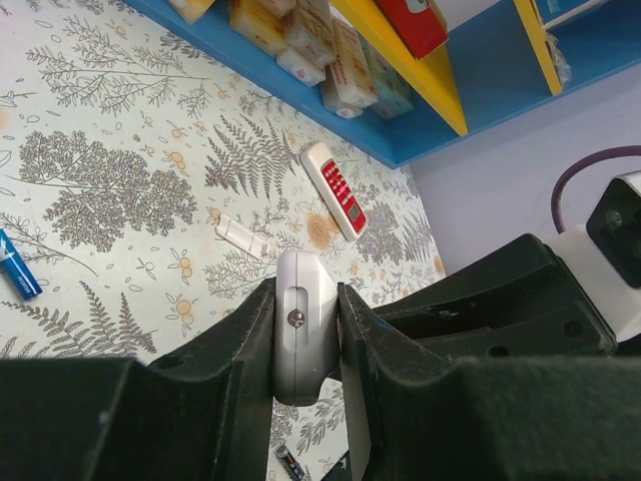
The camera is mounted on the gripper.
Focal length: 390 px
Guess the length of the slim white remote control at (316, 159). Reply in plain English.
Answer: That's around 0.131 meters.
